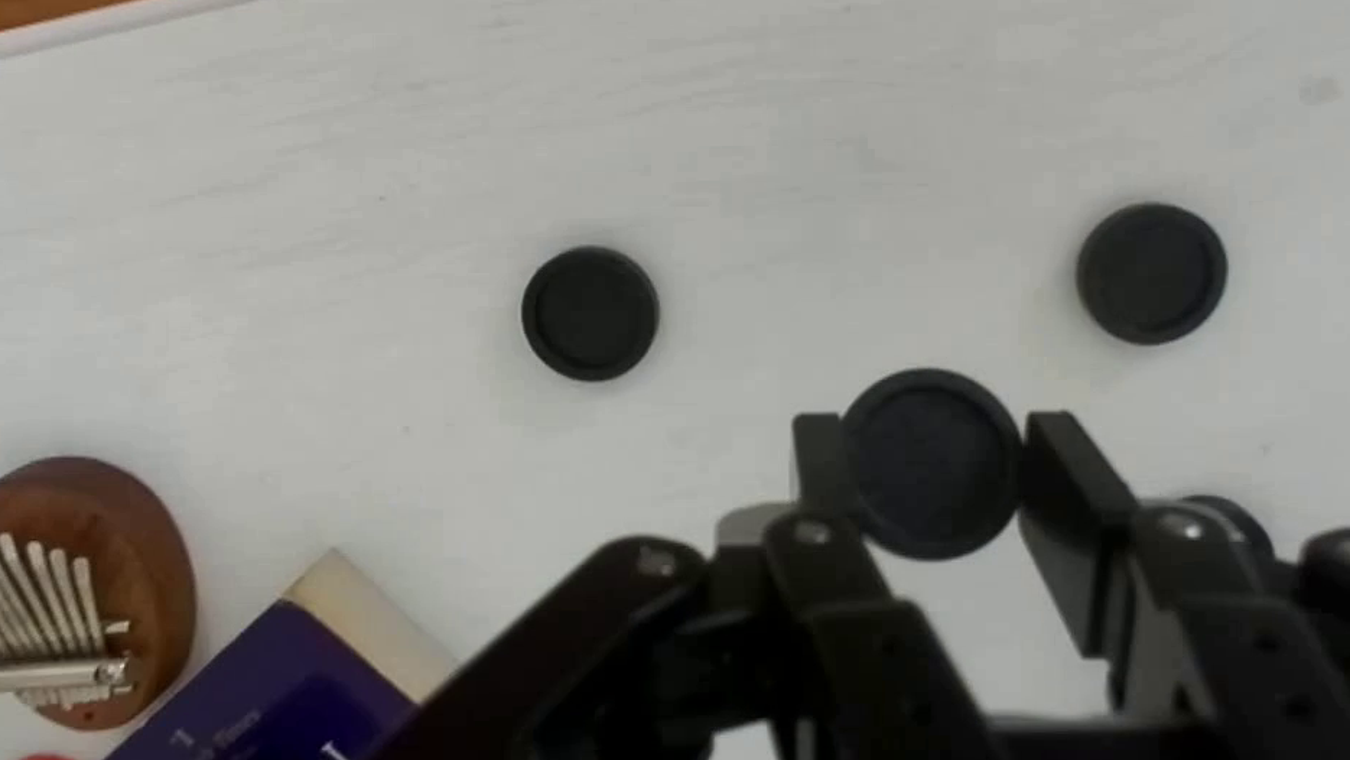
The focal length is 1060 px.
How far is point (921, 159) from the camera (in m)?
0.234
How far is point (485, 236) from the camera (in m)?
0.245
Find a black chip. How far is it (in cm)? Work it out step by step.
Location: (592, 307)
Endpoints: (543, 265), (638, 360)
Span in the image = sqrt((638 - 543)^2 + (360 - 265)^2) = 134 px
Real span: about 3.1 cm
Distance = focal length * real span / span in the image = 1060 * 3.1 / 134 = 24.5 cm
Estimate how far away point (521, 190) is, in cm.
24.2
